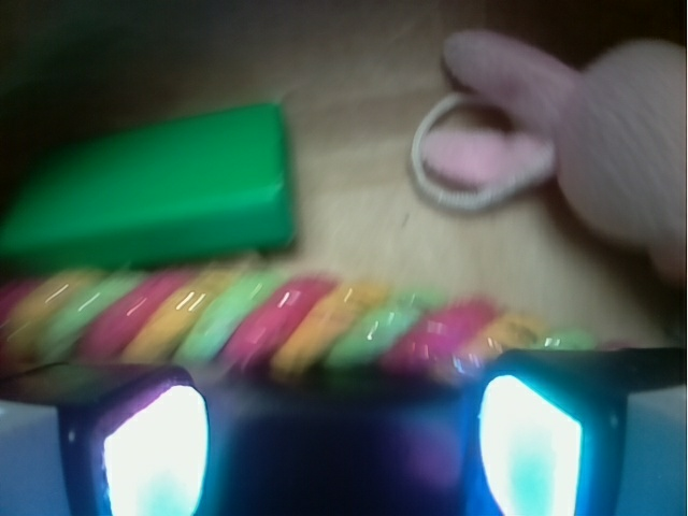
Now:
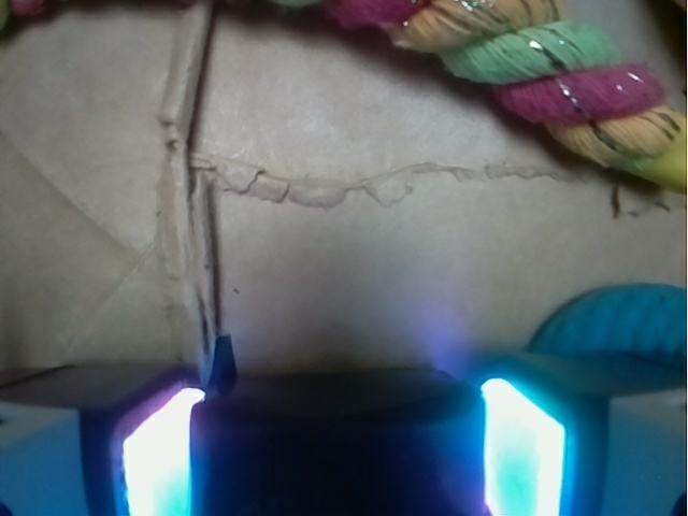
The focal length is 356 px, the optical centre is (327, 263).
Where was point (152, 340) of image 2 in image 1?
out of view
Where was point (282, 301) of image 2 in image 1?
out of view
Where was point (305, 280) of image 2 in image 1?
out of view
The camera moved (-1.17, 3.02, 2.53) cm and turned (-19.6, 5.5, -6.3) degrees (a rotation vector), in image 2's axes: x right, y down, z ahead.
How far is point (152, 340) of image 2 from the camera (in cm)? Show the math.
In image 1: out of view, so can't triangulate
Depth ≈ 7.9 cm
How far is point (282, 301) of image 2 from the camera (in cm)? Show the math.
In image 1: out of view, so can't triangulate
Depth ≈ 7.9 cm
